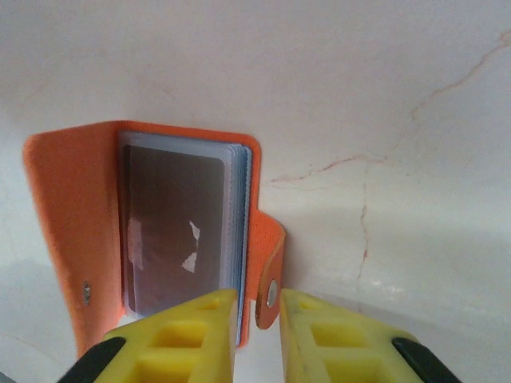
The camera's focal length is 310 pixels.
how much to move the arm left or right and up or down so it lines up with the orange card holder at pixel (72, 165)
Left by 66 mm, up by 31 mm.
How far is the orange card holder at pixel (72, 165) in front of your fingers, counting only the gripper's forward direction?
About 33 mm.
